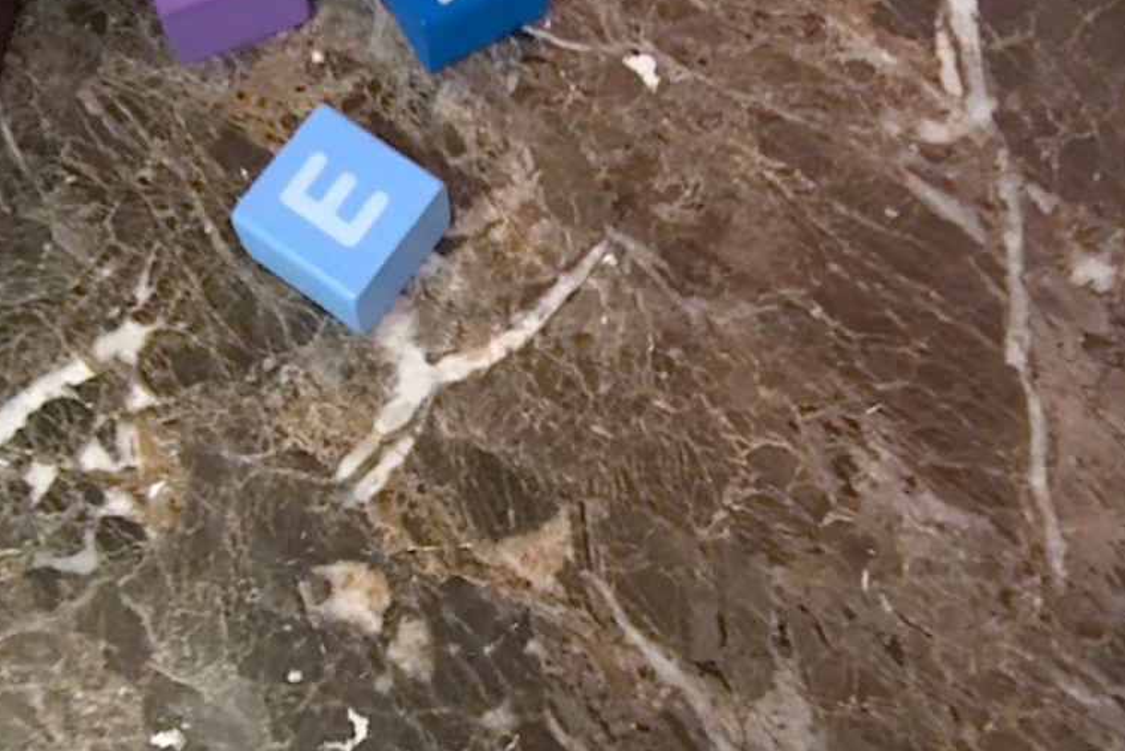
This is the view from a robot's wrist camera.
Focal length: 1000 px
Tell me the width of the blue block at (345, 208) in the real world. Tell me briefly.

It's about 3.4 centimetres across.

